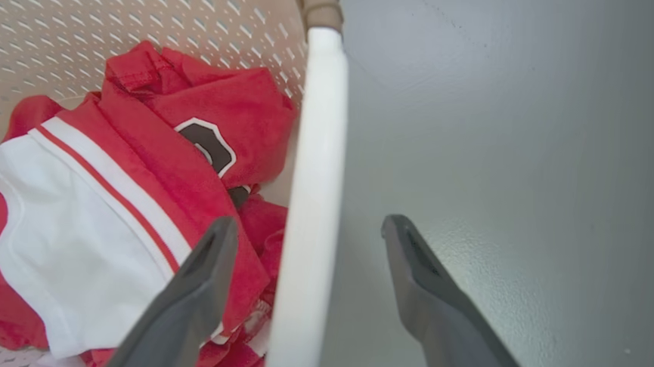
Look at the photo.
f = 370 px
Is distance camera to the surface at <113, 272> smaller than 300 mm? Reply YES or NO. YES.
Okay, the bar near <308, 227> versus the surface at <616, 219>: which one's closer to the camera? The bar near <308, 227> is closer to the camera.
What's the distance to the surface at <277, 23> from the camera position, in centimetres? The depth is 15.0 cm.
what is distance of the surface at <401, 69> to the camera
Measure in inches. The depth is 9.5 in.
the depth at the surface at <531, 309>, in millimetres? It's roughly 203 mm from the lens.
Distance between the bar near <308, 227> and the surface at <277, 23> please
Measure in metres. My estimate is 0.112 m.
